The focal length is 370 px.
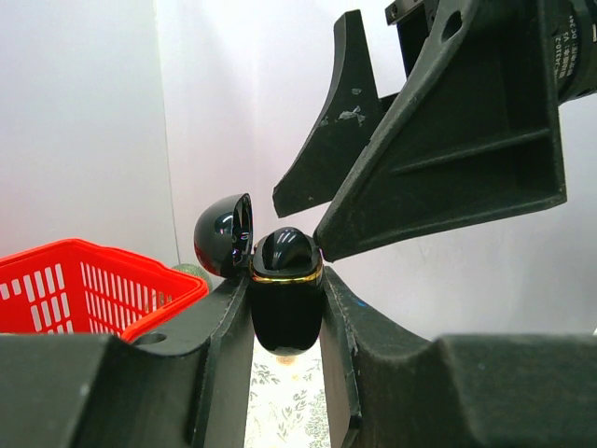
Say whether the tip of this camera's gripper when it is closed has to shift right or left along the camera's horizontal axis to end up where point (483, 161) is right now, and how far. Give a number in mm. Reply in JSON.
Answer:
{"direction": "right", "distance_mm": 67}

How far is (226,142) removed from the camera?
0.786 meters

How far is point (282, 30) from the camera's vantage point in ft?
2.169

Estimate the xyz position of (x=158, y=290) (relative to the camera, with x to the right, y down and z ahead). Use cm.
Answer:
(-18.4, 8.7, 50.3)

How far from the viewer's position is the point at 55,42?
60.7 cm

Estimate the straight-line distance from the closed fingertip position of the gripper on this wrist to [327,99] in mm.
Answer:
114

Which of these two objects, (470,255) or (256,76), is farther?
(256,76)

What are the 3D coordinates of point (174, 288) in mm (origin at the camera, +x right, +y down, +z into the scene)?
(-154, 82, 485)

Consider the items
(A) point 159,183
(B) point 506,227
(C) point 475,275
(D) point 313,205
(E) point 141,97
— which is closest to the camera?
(D) point 313,205

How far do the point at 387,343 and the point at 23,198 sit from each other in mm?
699

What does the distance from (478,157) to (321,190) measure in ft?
0.332

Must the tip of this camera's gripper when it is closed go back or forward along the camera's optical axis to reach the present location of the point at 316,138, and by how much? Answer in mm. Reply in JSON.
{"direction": "forward", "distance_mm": 59}

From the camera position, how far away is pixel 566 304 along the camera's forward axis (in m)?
0.606

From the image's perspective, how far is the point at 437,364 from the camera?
0.113 feet

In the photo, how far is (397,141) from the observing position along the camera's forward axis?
0.119m

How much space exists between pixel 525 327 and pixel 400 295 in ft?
0.723

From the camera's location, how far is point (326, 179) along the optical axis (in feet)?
0.699

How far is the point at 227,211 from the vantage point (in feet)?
0.347

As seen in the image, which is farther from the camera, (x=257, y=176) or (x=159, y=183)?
(x=159, y=183)

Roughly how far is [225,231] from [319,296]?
3.5 centimetres

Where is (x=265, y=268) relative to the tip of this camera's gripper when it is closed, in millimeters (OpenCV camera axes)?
(-6, -6, -42)

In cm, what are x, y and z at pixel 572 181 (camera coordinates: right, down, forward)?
(42.9, -7.0, 55.1)

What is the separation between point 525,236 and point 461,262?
0.362ft

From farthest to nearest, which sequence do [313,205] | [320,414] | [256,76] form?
[256,76]
[320,414]
[313,205]

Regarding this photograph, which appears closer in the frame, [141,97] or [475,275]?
[475,275]

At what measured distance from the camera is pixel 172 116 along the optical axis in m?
0.825

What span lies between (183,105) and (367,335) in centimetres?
82.2
